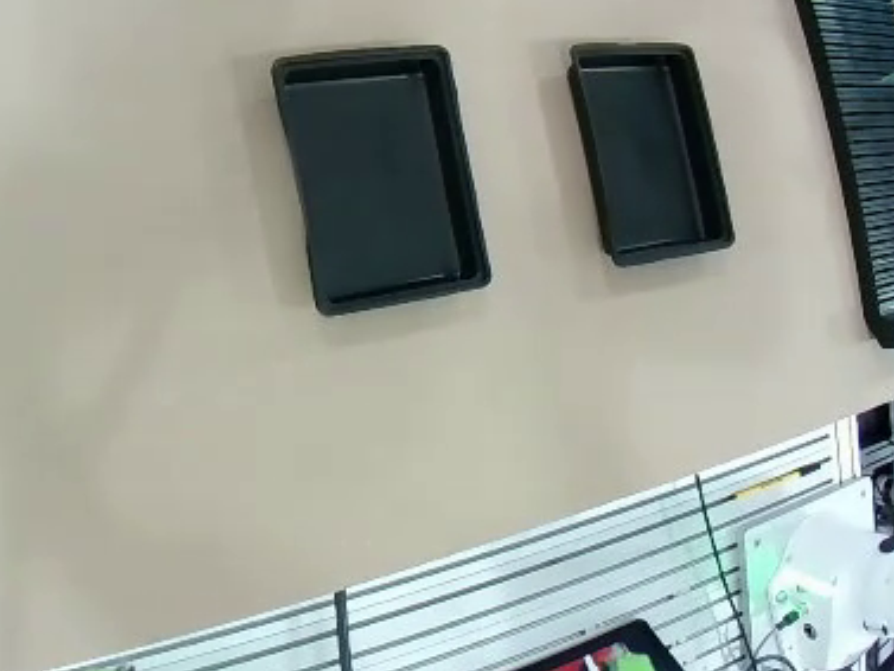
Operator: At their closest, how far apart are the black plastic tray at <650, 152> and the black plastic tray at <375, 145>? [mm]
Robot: 109mm
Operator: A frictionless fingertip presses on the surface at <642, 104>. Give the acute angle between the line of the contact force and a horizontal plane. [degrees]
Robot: 90 degrees
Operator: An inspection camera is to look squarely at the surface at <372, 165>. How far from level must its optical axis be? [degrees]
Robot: 89 degrees
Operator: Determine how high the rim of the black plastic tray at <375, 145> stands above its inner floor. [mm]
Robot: 29mm
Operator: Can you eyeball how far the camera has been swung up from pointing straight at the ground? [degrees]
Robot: 24 degrees
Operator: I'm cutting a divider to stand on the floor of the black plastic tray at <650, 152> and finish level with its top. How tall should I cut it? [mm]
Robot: 29mm
